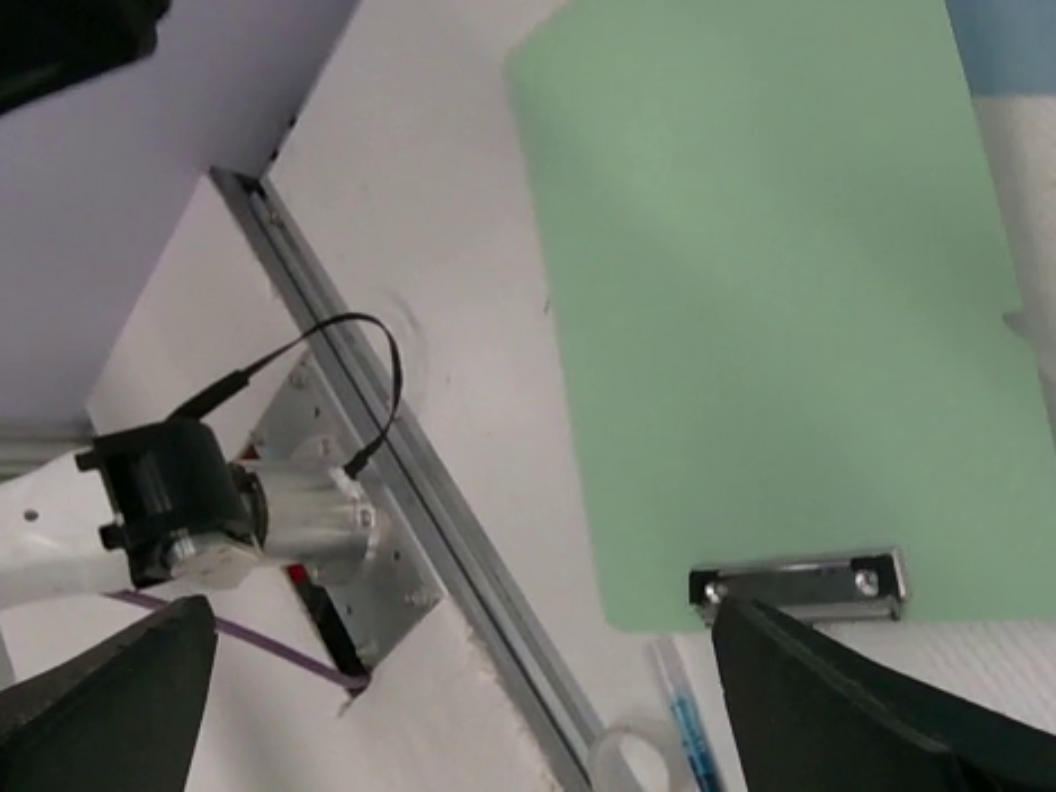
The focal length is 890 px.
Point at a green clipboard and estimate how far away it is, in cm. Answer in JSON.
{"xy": [780, 264], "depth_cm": 39.1}
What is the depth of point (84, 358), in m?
0.770
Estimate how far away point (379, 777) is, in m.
0.571
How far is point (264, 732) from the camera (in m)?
0.659
